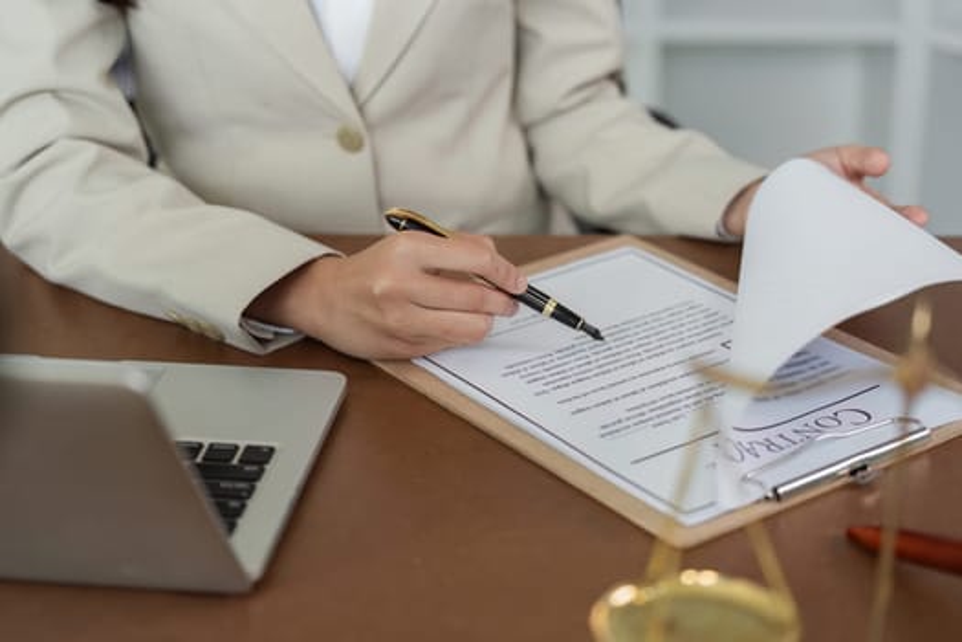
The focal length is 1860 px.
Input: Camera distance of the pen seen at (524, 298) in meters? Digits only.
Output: 0.991
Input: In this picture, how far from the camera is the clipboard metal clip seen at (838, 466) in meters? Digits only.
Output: 0.866
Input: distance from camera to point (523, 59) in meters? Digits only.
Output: 1.338
